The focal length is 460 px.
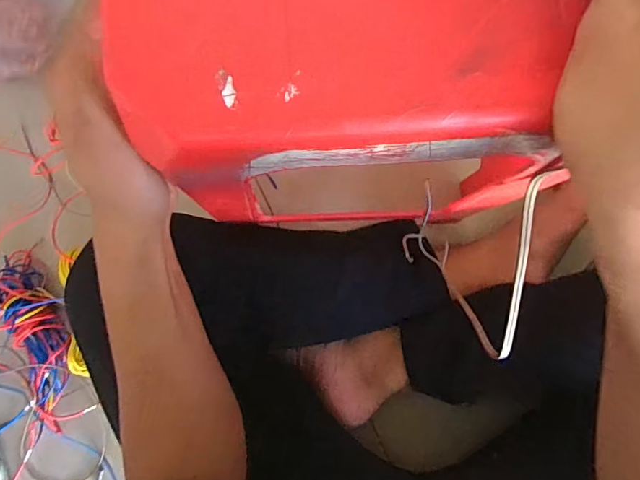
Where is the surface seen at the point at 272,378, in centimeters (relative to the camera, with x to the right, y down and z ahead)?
(-5.3, 15.0, 51.2)

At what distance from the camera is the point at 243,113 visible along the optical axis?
0.562 feet

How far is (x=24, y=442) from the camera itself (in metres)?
0.59

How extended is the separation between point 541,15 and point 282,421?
0.46 m

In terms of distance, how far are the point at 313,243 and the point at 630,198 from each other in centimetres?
36.8

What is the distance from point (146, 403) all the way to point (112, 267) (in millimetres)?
114

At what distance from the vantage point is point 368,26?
174mm

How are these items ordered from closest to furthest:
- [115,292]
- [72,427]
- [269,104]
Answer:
[269,104] → [115,292] → [72,427]

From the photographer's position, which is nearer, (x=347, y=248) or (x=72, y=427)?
(x=347, y=248)

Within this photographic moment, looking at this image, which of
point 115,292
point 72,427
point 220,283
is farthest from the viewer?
point 72,427

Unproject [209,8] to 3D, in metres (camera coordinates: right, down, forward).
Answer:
(-0.043, -0.089, 0.169)

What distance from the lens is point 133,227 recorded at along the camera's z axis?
25.8 centimetres

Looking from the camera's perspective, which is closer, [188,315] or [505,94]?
[505,94]

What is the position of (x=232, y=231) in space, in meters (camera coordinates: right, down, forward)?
(-0.089, -0.009, 0.456)

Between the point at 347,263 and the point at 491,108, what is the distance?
14.15 inches

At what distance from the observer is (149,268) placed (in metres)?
0.28

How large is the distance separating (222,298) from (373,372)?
0.21 meters

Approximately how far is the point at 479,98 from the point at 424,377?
0.42 m

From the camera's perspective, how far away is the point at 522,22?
0.559ft

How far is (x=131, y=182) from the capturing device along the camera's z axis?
220 mm

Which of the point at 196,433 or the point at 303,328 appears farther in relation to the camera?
the point at 303,328

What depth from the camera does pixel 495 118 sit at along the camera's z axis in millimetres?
179

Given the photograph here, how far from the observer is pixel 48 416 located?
58.8 cm
